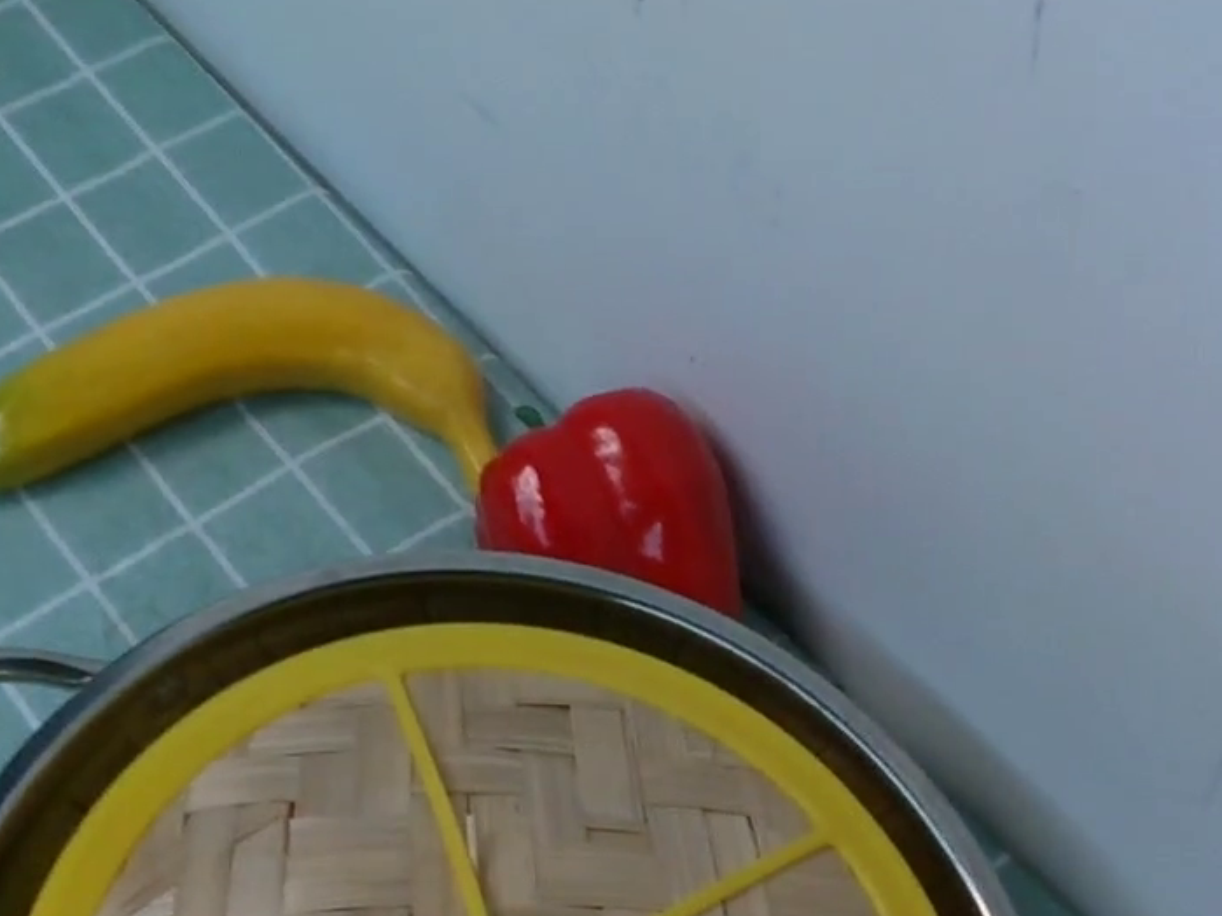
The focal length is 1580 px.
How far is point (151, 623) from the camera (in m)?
0.520
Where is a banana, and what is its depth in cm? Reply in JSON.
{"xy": [245, 338], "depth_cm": 54.5}
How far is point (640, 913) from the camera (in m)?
0.369
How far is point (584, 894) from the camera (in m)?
0.370
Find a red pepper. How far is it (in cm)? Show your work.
Position in the image: (602, 486)
Edge pixels: (502, 451), (730, 512)
Size in the image = √((730 − 502)² + (512 − 451)²) = 236 px
Real size ≈ 7.2 cm
Depth = focal length × real size / size in the image = 1580 × 7.2 / 236 = 48.2 cm
